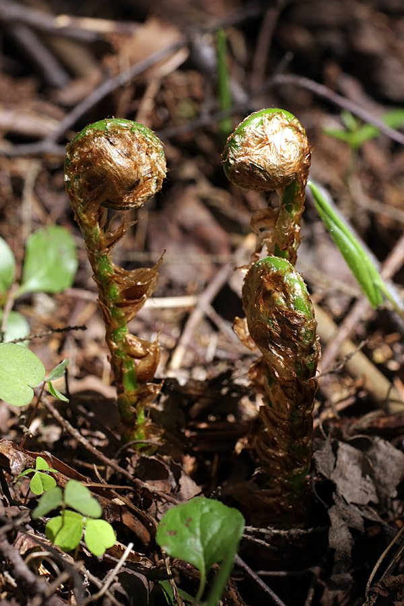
Compare the depth of the broad green leaf at (350,250) and the small round green leaf at (200,532). Which is farther?
Answer: the broad green leaf
Quick check: width of the small round green leaf at (200,532)?
Answer: 1.8 cm
How far are the small round green leaf at (200,532) and the broad green leaf at (350,250) from each other?
Answer: 8.2 cm
